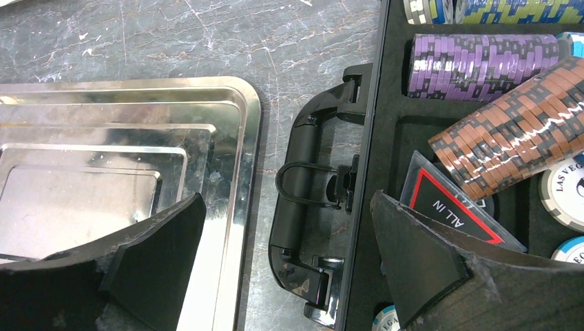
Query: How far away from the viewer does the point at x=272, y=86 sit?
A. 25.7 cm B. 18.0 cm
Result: A.
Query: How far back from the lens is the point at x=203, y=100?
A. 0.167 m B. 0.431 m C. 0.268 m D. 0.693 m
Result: C.
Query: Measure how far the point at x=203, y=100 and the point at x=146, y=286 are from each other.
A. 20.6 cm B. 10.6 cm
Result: A.
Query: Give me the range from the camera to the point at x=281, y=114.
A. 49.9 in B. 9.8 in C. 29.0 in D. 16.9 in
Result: B.
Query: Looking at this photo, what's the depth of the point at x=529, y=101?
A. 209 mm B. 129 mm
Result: B.
